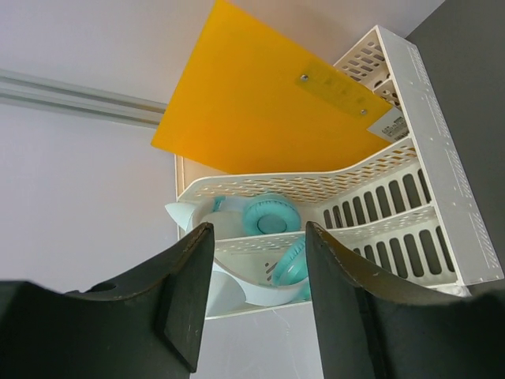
> As pictured, are the gripper fingers to the right or the left of the white sticker at [391, 128]?
Left.
> Looking at this photo, which direction (right or left) should the gripper shift to line up with the white lattice basket at [377, 221]?
Right.
> If the gripper travels 100 mm the way it's pointing, do its fingertips stop short of the point level with the white sticker at [391, 128]?
Yes.
> With respect to the white lattice basket at [377, 221], does the white sticker at [391, 128] appear down or up in the frame?
Up.
